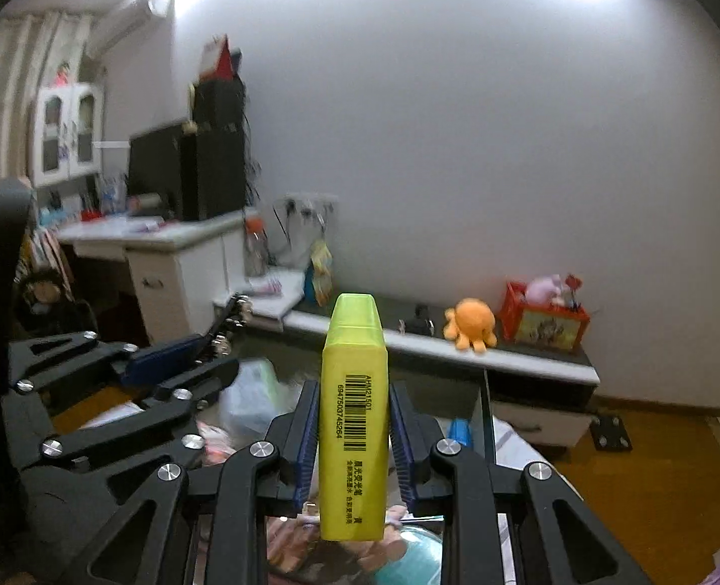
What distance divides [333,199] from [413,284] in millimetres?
488

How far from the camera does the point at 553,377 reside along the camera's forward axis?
0.867 metres

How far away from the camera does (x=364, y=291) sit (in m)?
1.369

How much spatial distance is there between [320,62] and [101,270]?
1983mm

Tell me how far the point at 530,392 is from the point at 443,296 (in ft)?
1.777

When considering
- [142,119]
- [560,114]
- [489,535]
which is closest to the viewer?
[489,535]

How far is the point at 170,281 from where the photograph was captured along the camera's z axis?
92.3 centimetres

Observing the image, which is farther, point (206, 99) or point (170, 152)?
point (170, 152)

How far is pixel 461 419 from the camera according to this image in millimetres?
304

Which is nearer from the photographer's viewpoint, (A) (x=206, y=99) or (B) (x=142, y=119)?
(A) (x=206, y=99)

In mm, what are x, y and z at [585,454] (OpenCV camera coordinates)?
(1010, 687, 957)

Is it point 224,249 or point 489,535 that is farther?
point 224,249

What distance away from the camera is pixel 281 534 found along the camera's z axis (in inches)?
5.39

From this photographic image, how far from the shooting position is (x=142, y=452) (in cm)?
7.6

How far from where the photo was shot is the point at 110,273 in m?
1.843

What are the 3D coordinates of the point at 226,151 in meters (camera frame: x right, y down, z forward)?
(-0.525, -0.573, 1.063)

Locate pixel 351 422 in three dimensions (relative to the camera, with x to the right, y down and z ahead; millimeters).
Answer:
(-3, 43, 97)

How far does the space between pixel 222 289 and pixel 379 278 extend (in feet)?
2.151

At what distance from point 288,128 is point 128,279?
1.657 metres

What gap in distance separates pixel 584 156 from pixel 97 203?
112.43 inches

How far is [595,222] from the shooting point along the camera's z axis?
38.91 inches

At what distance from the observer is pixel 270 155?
48.60 inches

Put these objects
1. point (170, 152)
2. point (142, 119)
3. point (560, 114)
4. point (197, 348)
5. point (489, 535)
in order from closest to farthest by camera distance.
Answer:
1. point (489, 535)
2. point (197, 348)
3. point (560, 114)
4. point (170, 152)
5. point (142, 119)
